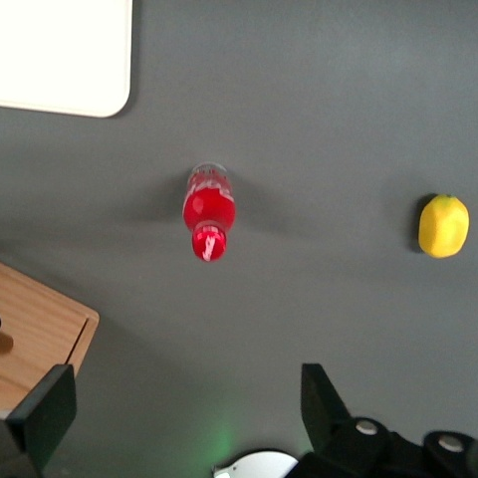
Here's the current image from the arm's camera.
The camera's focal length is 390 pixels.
hmm, the bottle seen at 210,209... left of my hand or right? Tell me briefly.
Pretty sure it's right.
Determine the axial distance between the fingertips and the tray seen at 34,60. Report lengths in cm. Tell me briefly.
Around 28.3 cm forward.
fingers -> the yellow lemon seen at 443,225: lateral, vertical, depth? Report lengths in cm. Tell me briefly.
Estimate: 29.0 cm right, 3.1 cm up and 30.8 cm forward.
Relative to the gripper's current aim, how far over and up or down is the tray seen at 34,60? Report lengths in cm. Tell me briefly.
Go 17.8 cm left and 21.2 cm up.
Please estimate how far the bottle seen at 210,209 lies ahead of the gripper tips along its pointing axis. Report lengths in cm. Tell me briefly.
19.9 cm in the pointing direction.
